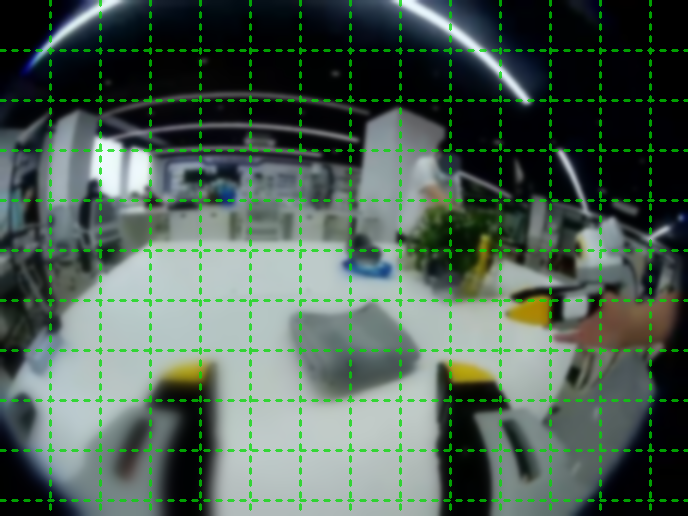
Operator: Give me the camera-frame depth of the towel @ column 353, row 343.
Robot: approx. 0.34m
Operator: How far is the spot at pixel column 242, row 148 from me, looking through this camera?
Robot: approx. 5.36m
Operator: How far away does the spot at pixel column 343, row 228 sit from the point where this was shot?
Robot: approx. 4.54m
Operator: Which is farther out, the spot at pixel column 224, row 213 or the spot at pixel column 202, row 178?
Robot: the spot at pixel column 202, row 178
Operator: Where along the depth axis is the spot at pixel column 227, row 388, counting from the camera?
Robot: approx. 0.26m
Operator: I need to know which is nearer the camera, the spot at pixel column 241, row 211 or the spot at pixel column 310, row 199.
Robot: the spot at pixel column 241, row 211
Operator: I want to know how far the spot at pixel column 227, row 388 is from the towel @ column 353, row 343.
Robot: approx. 0.20m
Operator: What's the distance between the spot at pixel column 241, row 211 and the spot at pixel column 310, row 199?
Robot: approx. 1.33m
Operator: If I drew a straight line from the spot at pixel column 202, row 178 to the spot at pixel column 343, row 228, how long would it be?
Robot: approx. 3.99m
